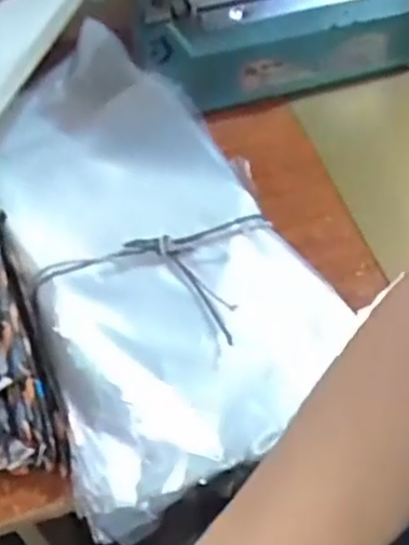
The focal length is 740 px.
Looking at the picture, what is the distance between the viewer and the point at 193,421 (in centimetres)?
49.6

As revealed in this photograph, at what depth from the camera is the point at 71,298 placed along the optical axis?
53.9cm

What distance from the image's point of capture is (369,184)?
34.38 inches

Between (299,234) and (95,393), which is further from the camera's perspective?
(299,234)

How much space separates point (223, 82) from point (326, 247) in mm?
194

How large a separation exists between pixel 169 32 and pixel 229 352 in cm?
29.5

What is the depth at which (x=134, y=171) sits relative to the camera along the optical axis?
634 millimetres

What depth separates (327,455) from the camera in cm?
28.5

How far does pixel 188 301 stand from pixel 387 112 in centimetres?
35.0

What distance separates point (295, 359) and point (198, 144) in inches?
8.28

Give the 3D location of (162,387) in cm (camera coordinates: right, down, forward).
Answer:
(-2.9, 8.1, 51.2)

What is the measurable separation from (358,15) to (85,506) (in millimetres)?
500

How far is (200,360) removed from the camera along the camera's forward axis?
20.94 inches

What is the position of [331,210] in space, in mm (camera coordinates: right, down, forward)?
(108, -51, 631)

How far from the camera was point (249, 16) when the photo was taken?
2.257ft

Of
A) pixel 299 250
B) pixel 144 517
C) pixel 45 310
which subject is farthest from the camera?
pixel 299 250

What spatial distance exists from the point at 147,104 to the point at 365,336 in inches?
15.98

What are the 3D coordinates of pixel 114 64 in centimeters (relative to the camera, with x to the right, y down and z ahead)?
(-7.7, -17.9, 68.5)

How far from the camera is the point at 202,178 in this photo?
62.7 centimetres

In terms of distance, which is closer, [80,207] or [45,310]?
[45,310]

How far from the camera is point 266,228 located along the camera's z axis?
59.7cm

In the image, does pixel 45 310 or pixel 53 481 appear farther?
pixel 45 310

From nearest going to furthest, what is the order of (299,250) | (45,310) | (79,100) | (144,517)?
1. (144,517)
2. (45,310)
3. (299,250)
4. (79,100)
